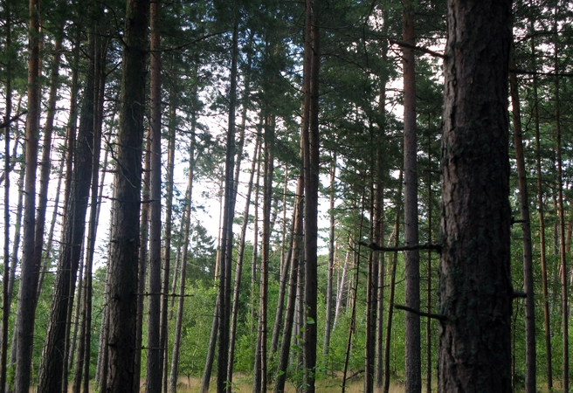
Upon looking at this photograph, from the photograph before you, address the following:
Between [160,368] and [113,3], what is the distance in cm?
744

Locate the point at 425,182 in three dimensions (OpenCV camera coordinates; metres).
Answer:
(3.93, -0.41, 12.34)

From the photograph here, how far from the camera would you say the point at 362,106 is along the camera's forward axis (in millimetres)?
9531

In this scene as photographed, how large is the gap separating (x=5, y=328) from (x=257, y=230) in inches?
444

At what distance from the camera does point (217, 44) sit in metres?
10.2

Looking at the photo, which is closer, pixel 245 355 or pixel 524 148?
pixel 524 148

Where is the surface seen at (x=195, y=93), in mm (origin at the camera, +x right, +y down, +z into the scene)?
(-2133, -2398, 10227)

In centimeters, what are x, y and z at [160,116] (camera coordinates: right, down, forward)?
(-260, -164, 900)

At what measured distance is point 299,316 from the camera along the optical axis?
1667 centimetres

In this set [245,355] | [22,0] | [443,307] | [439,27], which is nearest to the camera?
[443,307]

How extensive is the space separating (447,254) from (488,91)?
104 centimetres

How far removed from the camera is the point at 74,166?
27.3 ft

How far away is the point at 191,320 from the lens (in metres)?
24.7

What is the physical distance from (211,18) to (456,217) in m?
8.43

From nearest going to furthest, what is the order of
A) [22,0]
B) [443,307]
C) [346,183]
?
[443,307] → [22,0] → [346,183]

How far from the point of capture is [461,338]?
2.50 meters

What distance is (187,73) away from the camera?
10008 mm

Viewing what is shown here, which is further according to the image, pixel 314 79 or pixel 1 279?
pixel 1 279

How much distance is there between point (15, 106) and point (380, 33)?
11592 mm

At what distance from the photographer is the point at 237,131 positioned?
11852 millimetres

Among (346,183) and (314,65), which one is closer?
(314,65)

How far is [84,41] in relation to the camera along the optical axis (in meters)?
9.47

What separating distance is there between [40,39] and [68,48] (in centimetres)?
158
